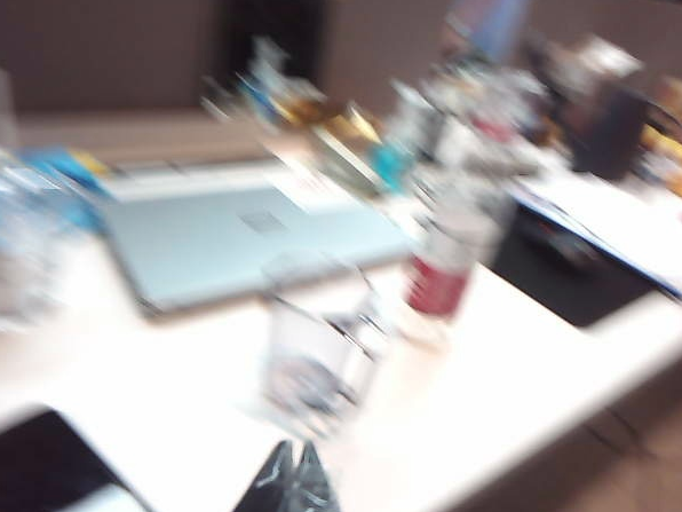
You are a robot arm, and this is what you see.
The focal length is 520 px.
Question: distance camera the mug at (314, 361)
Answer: 36.7 centimeters

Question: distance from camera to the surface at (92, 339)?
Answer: 42.8 centimeters

